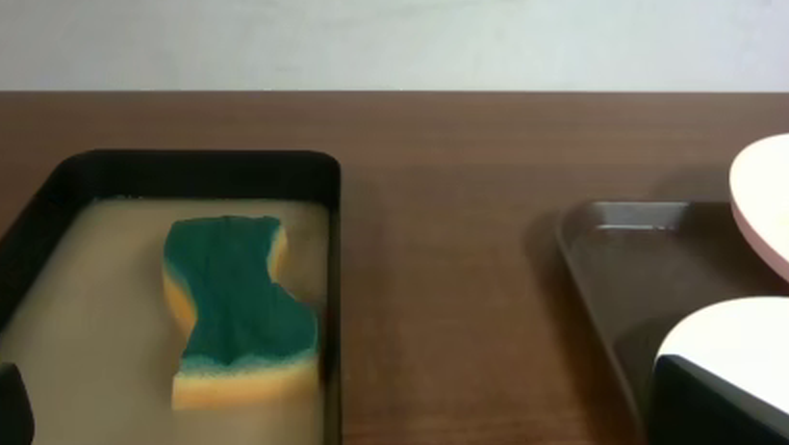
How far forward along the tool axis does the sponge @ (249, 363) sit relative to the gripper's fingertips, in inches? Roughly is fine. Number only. 6
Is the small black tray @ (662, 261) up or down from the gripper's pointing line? down
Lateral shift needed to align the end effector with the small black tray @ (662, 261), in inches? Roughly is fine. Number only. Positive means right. 8
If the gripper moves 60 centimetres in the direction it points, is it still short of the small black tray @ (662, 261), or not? No
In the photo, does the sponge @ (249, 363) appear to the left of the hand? Yes
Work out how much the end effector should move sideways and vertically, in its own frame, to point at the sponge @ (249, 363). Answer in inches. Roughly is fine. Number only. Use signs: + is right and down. (-2, 5)
